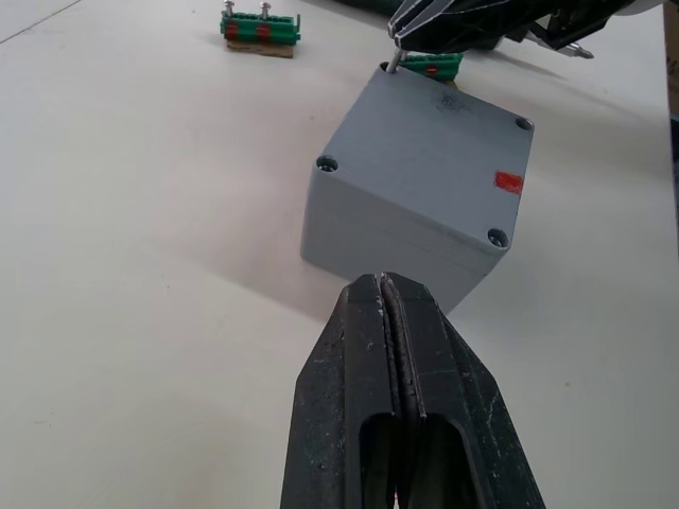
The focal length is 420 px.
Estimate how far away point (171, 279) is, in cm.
16.9
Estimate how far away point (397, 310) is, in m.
0.076
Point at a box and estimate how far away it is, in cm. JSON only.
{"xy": [354, 224], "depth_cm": 15.2}
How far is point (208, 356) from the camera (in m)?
0.155
